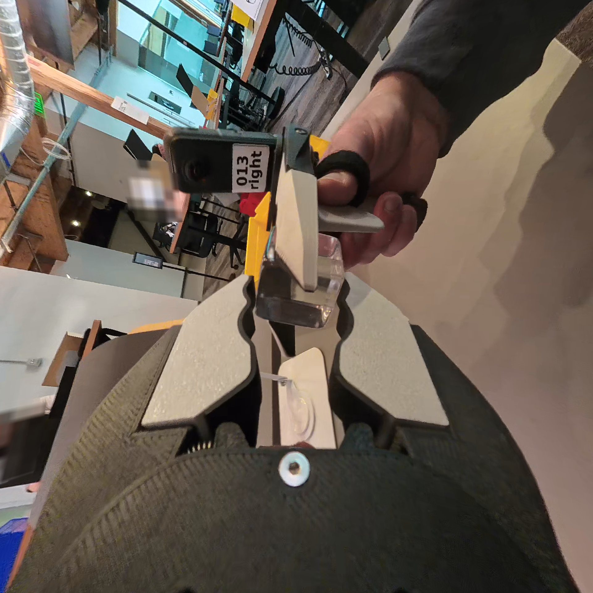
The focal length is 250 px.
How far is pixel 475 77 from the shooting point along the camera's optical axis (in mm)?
175

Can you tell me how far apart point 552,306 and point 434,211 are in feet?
0.554

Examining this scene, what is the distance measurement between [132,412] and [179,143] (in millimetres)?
182

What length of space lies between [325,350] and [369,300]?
368 millimetres

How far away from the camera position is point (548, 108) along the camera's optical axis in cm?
24.3

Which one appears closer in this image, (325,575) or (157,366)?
(325,575)

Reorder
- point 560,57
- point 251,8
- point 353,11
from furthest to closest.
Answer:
point 353,11, point 251,8, point 560,57

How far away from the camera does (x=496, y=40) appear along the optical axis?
16.5cm

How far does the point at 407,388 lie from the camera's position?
0.069 m

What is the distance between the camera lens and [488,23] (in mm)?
162

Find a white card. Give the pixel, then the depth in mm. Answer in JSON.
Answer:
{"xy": [308, 401], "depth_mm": 455}

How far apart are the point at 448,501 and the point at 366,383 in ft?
0.095

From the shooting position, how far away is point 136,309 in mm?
4333

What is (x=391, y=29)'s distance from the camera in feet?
5.190

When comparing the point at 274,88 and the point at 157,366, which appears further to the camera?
the point at 274,88

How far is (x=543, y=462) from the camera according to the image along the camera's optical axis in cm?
20.1

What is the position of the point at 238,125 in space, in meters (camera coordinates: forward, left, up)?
(3.697, 0.856, 2.545)

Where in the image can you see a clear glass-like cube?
[295, 308]

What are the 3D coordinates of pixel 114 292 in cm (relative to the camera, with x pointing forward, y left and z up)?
(427.6, 312.9, 6.6)
